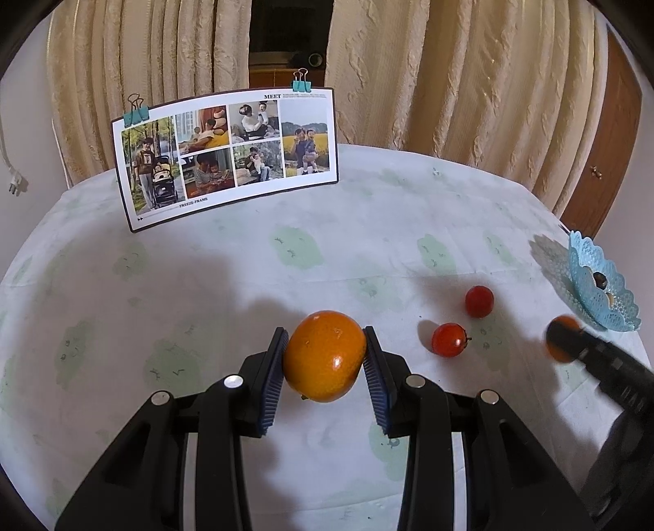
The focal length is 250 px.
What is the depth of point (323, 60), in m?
0.482
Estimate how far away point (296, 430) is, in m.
0.129
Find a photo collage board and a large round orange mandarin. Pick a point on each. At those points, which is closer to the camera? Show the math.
Photo collage board: pixel (205, 152), depth: about 24.9 cm
Large round orange mandarin: pixel (325, 351), depth: about 9.3 cm
Depths: 9.3 < 24.9
Closer: large round orange mandarin
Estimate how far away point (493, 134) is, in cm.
65.9
